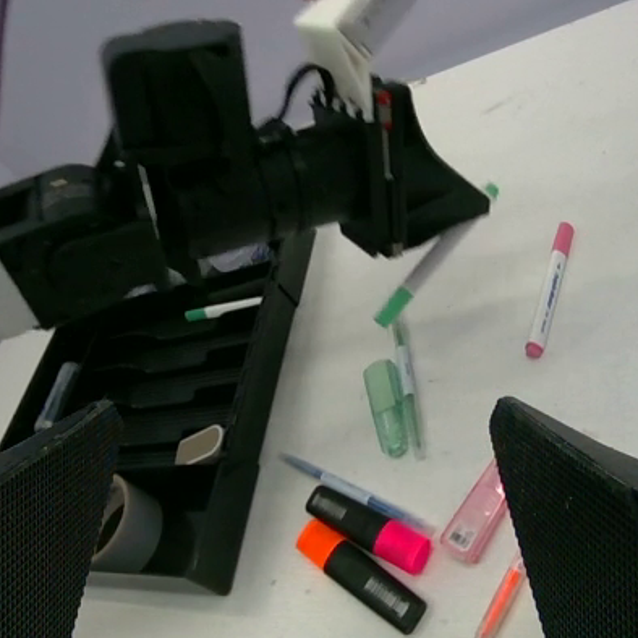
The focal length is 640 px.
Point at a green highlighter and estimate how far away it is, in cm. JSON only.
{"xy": [382, 382], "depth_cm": 51.2}
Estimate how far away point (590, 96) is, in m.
0.593
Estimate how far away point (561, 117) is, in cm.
59.5
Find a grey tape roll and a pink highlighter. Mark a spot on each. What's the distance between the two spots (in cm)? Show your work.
Grey tape roll: pixel (130, 530), depth ≈ 52.8 cm
Pink highlighter: pixel (468, 530), depth ≈ 40.4 cm
Offset across the image ≈ 25.4 cm
Depth offset = 52.8 − 40.4 = 12.4 cm
Total distance = √(offset across the image² + depth offset²) = √(25.4² + 12.4²) = 28.3 cm
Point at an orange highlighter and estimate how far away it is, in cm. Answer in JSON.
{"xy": [512, 582], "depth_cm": 38.1}
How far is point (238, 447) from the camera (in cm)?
51.7
